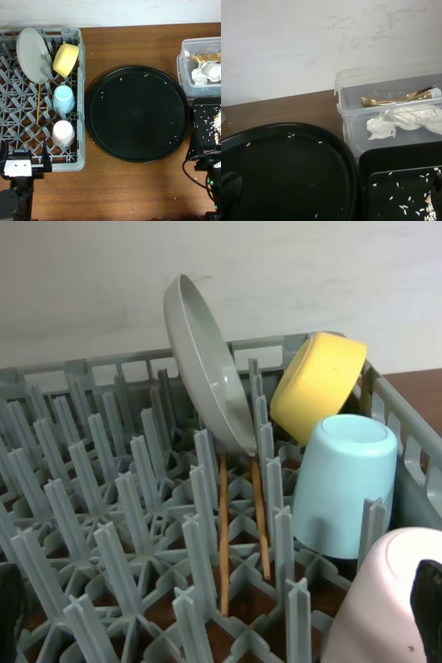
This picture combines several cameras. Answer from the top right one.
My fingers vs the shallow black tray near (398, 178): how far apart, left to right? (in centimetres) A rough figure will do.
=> The off-center distance of the shallow black tray near (398, 178) from the gripper centerline is 9 cm right.
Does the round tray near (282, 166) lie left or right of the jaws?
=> To bring the tool in line with the round tray near (282, 166), nudge it left.
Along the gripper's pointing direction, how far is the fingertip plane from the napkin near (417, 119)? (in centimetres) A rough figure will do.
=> Measured along the approach axis, the fingertips are short of the napkin near (417, 119) by 26 cm.
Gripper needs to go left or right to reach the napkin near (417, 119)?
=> With respect to the fingers, the napkin near (417, 119) is located on the right.
